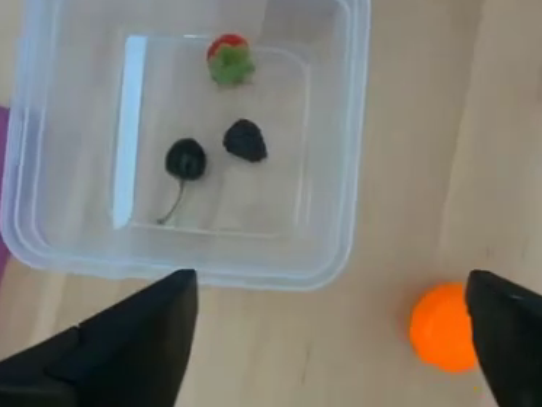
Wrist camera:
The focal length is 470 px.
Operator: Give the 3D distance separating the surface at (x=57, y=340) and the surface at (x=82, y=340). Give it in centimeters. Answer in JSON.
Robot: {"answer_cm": 0.4}
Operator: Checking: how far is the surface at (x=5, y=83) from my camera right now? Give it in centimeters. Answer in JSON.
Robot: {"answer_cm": 29.7}
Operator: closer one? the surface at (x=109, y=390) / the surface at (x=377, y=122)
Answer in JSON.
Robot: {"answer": "surface at (x=109, y=390)"}
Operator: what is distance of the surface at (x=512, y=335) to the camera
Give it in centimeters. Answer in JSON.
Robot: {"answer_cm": 8.7}
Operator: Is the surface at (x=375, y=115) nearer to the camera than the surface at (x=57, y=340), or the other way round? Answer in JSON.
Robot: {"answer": "surface at (x=57, y=340)"}
